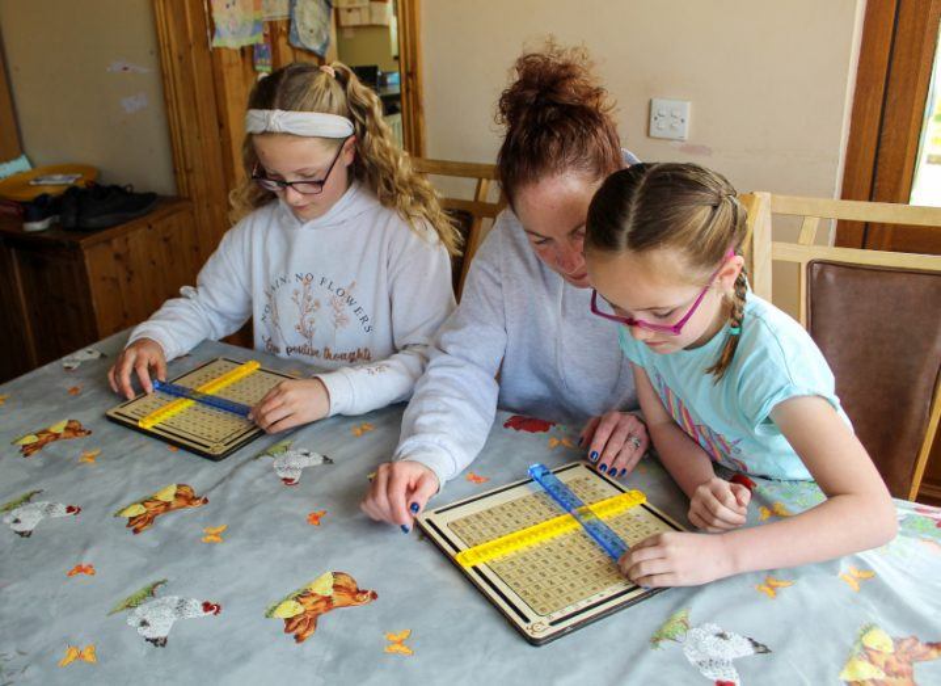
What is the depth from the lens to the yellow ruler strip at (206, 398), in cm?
135.4
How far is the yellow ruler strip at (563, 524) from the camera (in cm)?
94.2
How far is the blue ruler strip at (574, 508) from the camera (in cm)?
97.5
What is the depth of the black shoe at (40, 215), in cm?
260.0
